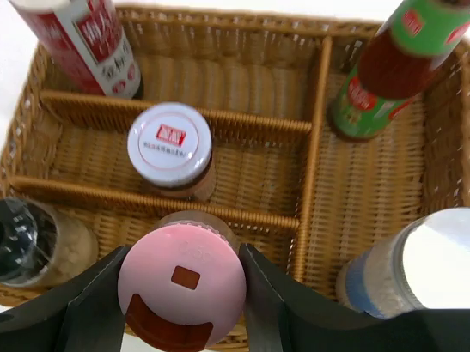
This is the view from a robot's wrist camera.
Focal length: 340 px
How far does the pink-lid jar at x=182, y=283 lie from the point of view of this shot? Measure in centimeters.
11.7 centimeters.
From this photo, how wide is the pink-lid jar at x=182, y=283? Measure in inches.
1.8 inches.
